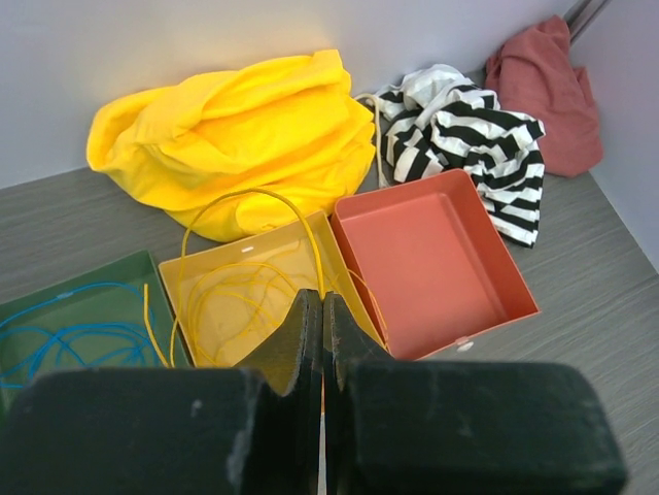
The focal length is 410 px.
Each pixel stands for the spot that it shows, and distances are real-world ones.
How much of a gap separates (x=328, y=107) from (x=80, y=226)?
1.043 ft

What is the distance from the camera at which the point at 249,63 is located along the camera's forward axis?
0.449 meters

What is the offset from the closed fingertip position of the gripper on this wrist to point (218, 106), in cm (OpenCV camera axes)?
(-10.4, -15.5, 23.6)

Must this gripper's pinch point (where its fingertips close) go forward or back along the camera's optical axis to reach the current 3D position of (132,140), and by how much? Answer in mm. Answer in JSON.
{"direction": "forward", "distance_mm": 236}

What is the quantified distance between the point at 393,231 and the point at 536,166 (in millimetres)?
228

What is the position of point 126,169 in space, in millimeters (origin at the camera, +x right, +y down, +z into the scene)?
(-204, -80, 401)

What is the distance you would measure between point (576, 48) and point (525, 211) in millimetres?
297

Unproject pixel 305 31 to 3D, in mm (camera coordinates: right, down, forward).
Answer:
(-28, -240, 442)

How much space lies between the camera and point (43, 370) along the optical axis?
1.338 feet

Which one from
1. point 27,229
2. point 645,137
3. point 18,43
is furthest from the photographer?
point 645,137

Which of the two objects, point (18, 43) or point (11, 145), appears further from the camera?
point (11, 145)

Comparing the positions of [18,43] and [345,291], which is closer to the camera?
[18,43]

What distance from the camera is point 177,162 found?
15.26 inches

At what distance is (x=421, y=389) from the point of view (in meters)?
0.033

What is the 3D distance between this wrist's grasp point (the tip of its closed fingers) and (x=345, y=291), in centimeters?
31.4

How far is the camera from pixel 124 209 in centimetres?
48.3

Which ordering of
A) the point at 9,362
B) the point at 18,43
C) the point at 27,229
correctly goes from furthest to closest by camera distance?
1. the point at 27,229
2. the point at 9,362
3. the point at 18,43

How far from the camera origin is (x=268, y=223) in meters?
0.435

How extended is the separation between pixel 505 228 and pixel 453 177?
10.1 cm

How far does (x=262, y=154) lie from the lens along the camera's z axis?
410 millimetres

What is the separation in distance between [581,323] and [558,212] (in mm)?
159

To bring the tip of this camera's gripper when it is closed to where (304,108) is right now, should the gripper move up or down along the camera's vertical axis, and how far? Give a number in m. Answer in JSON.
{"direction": "up", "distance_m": 0.168}

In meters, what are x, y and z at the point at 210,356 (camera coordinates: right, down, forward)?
(-0.130, 0.116, 0.438)

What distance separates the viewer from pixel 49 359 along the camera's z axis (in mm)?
412

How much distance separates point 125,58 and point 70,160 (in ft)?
0.537

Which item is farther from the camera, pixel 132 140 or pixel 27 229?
pixel 27 229

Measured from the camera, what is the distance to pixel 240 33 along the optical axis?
409 mm
